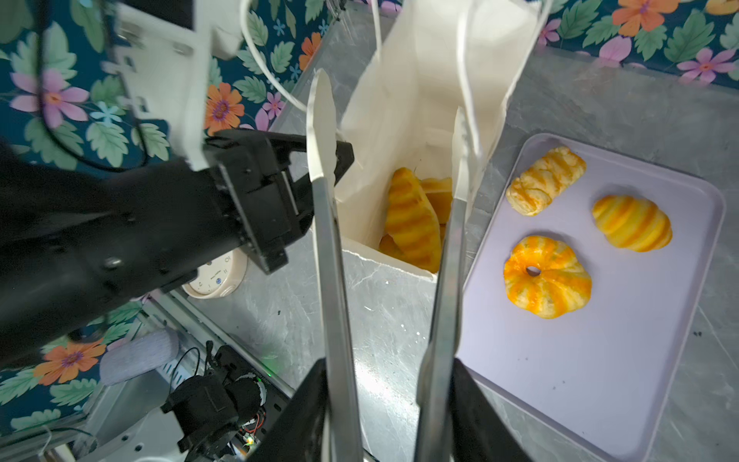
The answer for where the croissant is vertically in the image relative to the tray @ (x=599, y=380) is up.
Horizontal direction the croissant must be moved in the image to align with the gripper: left.
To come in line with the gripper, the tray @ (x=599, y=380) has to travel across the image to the left.
